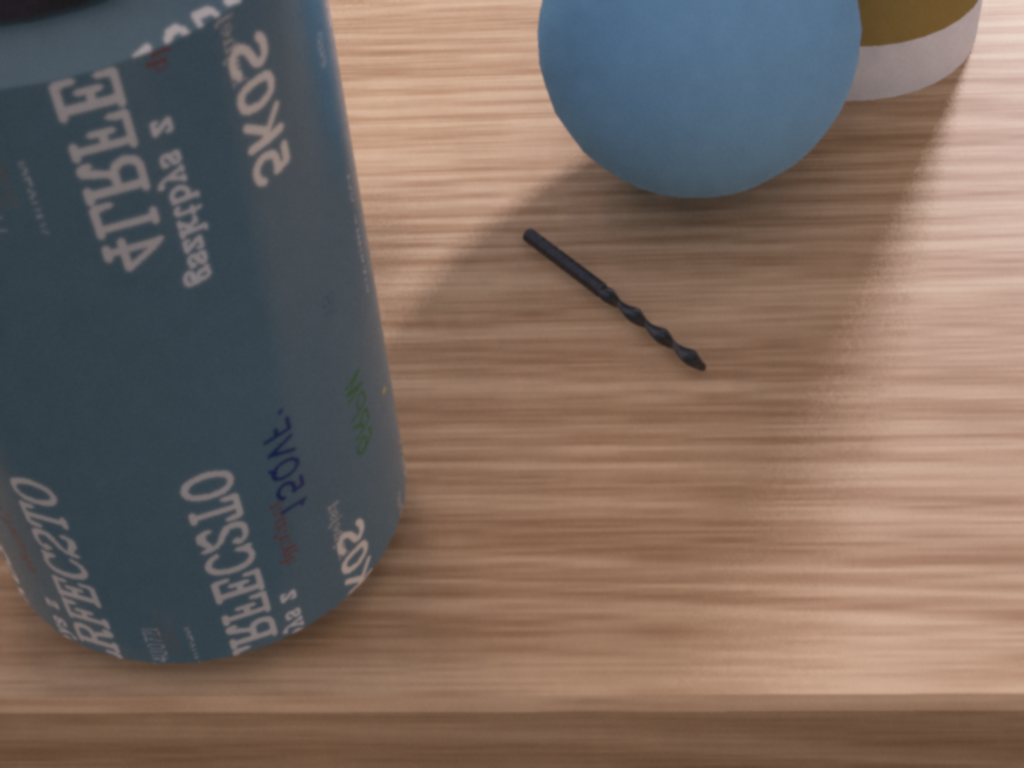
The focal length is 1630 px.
(1) i need the depth for the spot at pixel (133, 437)
Solution: approximately 233mm
(2) From the camera, how far is the spot at pixel (186, 395)?
Solution: approximately 230mm
(3) how far away is the spot at pixel (133, 437) from the spot at pixel (55, 420)
Solution: approximately 11mm
(4) What's the camera's distance to the spot at pixel (283, 218)?
Solution: approximately 222mm
(5) Looking at this photo, what's the depth of the spot at pixel (55, 420)?
Solution: approximately 230mm
(6) Estimate, in the real 3D scene, the distance from the spot at pixel (283, 218) to the spot at pixel (186, 395).
Solution: approximately 29mm
(7) Estimate the distance between the camera and the spot at pixel (233, 594).
Solution: approximately 263mm
